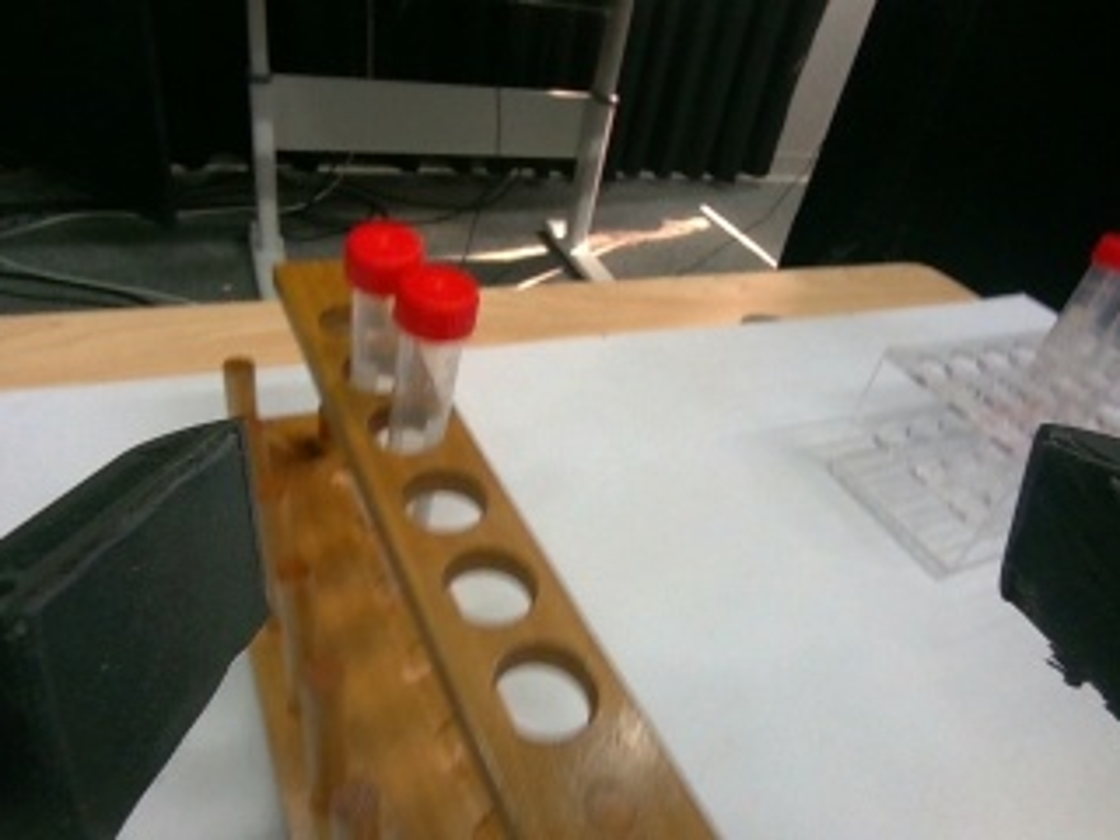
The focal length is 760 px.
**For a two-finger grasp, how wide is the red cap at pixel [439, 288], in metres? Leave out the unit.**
0.020

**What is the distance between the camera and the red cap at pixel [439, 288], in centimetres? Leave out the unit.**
19.1

